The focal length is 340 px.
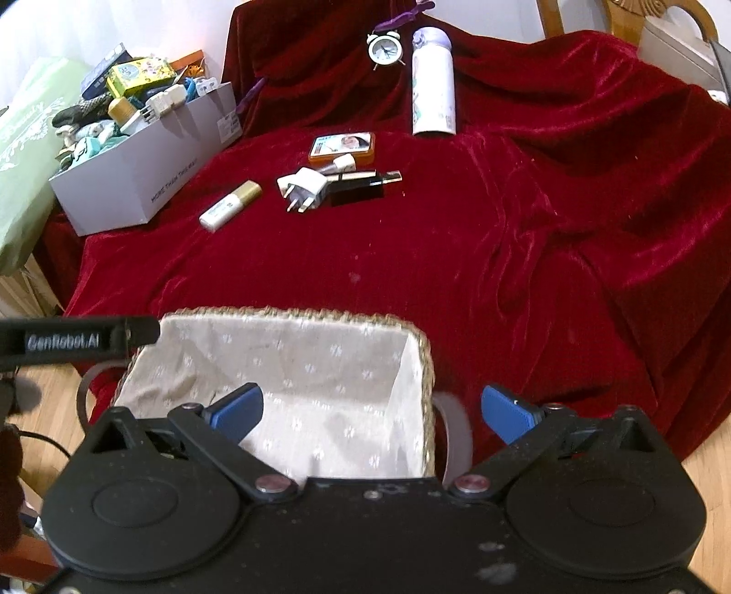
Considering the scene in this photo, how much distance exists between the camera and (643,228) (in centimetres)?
22.6

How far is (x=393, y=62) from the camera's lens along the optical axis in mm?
416

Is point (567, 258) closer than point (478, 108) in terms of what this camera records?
Yes

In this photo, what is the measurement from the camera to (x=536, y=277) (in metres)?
0.242

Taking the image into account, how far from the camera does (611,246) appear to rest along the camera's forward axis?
0.792 ft

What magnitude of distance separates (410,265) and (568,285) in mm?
131

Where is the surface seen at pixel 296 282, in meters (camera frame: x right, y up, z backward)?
(-0.065, 0.018, -0.280)

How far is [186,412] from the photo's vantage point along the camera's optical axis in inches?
3.11

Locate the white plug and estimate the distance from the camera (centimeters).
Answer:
[304, 188], 33.9 centimeters

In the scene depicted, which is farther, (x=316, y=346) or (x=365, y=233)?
(x=365, y=233)

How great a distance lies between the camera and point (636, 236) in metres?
0.232

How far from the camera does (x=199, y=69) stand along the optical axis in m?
0.449

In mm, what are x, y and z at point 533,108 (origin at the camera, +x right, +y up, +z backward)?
(218, 266, -374)

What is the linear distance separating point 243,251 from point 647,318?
1.211ft

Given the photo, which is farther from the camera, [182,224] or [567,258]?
[182,224]

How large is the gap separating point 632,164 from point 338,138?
14.16 inches

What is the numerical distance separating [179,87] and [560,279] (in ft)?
1.715

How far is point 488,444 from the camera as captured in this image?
22.3cm
